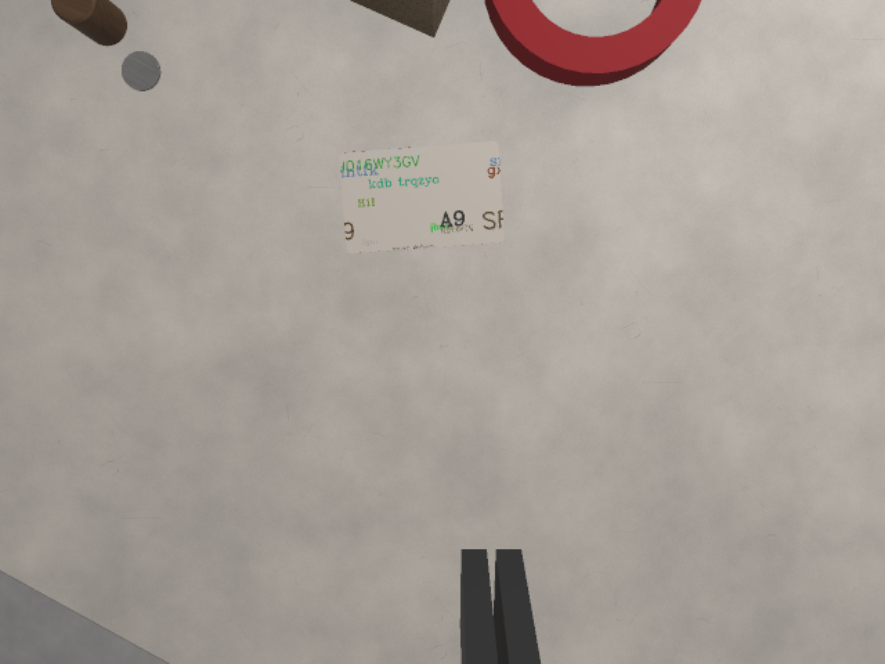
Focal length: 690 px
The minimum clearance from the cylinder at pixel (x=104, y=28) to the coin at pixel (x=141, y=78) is 0.9 centimetres.
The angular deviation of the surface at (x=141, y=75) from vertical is 90°.
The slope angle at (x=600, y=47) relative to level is 0°.
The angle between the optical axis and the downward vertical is 4°.
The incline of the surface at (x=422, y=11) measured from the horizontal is 90°.
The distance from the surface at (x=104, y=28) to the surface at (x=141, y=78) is 2.8 centimetres.
